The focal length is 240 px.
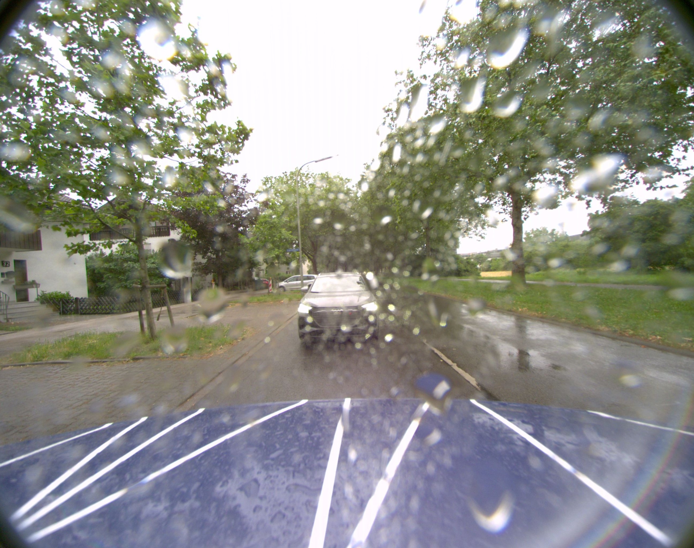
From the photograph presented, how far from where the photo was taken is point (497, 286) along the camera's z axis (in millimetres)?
16134

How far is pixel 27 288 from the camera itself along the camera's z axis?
11.8 metres

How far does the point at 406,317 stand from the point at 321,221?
2397 cm

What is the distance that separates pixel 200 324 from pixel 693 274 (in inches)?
1239

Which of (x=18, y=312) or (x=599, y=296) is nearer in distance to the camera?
(x=599, y=296)

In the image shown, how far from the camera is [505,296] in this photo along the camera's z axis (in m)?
11.2

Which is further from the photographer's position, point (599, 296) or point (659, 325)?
point (599, 296)

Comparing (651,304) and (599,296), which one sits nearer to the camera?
(651,304)

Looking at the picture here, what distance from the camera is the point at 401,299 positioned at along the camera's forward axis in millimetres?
15256

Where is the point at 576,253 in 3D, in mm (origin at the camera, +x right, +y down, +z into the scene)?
(40556, -4129, 43421)

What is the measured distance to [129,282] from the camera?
15.6 metres

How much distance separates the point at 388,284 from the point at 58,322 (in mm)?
29013

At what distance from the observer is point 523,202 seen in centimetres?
1241

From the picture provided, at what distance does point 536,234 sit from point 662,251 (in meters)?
57.7

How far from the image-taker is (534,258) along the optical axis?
151ft

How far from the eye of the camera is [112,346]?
613cm

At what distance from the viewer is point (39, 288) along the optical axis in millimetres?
12071

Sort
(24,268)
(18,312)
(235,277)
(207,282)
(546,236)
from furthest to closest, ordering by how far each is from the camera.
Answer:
(546,236) > (207,282) > (235,277) > (24,268) > (18,312)

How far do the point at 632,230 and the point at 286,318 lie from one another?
31.5m

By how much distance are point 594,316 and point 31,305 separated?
72.9 feet

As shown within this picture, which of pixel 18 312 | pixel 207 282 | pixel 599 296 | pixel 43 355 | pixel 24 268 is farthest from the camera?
pixel 207 282

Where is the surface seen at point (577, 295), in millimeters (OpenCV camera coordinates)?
(9569, 765, 10176)

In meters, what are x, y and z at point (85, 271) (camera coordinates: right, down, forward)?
(-16.30, -0.30, 15.12)
